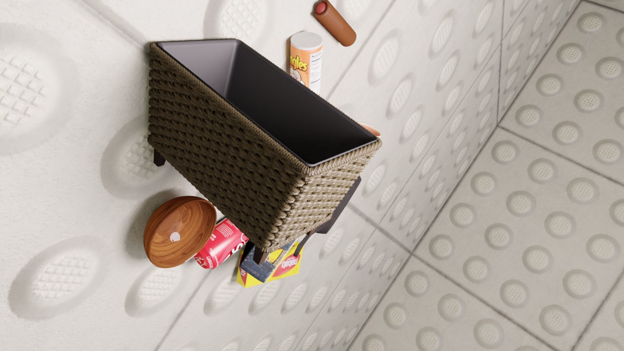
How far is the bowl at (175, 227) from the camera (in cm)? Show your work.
Edge pixels: (144, 231), (213, 231)
Actual span ≈ 12.8 cm
Apparent span = 213 − 144 = 69 px
Focal length ≈ 450 px
Distance from the camera = focal length × actual span / apparent span = 450 × 12.8 / 69 = 83.5 cm
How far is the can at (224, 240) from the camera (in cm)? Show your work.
Edge pixels: (200, 265), (237, 228)
Actual span ≈ 11.7 cm
Apparent span = √((237 − 200)² + (265 − 228)²) = 52 px
Distance from the camera = focal length × actual span / apparent span = 450 × 11.7 / 52 = 101.2 cm
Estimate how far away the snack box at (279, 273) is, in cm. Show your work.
Edge pixels: (237, 270), (301, 260)
Actual span ≈ 17.6 cm
Apparent span = √((301 − 237)² + (270 − 260)²) = 65 px
Distance from the camera = focal length × actual span / apparent span = 450 × 17.6 / 65 = 121.8 cm
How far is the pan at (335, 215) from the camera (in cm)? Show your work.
Edge pixels: (361, 179), (293, 255)
Actual span ≈ 29.4 cm
Apparent span = √((361 − 293)² + (255 − 179)²) = 102 px
Distance from the camera = focal length × actual span / apparent span = 450 × 29.4 / 102 = 129.7 cm
